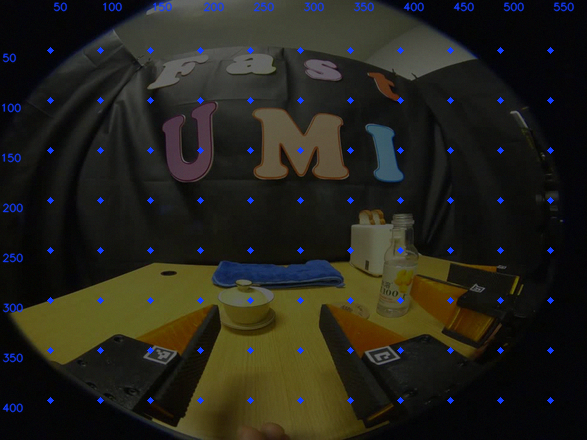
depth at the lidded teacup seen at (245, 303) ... 235 millimetres.
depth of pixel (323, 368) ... 153 millimetres.
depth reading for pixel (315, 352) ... 188 millimetres.
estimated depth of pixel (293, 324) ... 264 millimetres.
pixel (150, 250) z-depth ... 587 millimetres.
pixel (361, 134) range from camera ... 670 millimetres.
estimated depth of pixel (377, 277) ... 497 millimetres.
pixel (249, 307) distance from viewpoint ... 230 millimetres.
